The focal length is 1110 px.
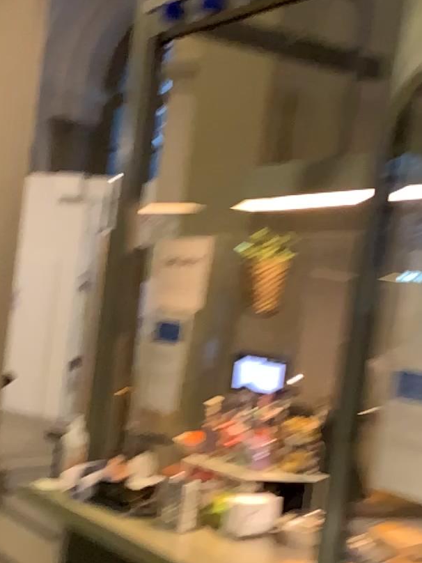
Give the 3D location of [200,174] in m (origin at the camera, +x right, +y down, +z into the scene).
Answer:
(-0.04, -0.43, 4.59)

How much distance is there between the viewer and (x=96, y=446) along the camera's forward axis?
363cm

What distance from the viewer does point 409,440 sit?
2.41 meters

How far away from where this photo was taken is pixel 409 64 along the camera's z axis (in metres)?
2.56

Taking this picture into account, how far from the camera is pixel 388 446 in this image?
2421mm

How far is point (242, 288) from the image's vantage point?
174 inches

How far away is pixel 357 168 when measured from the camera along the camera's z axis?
3.89m

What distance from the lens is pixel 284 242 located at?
4.37 meters

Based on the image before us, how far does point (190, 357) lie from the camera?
14.6 ft

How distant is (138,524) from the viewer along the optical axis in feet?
9.70
